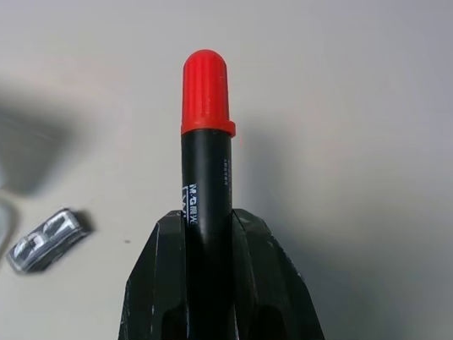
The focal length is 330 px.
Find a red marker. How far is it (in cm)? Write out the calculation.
Pixel: (206, 128)
Edge pixels: (182, 205), (231, 205)
Size in the image = 231 - 182 = 49 px
True size ≈ 1.7 cm
Distance = focal length × true size / size in the image = 330 × 1.7 / 49 = 11.4 cm
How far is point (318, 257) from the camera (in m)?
0.160
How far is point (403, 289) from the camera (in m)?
0.149
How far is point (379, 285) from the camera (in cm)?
15.1
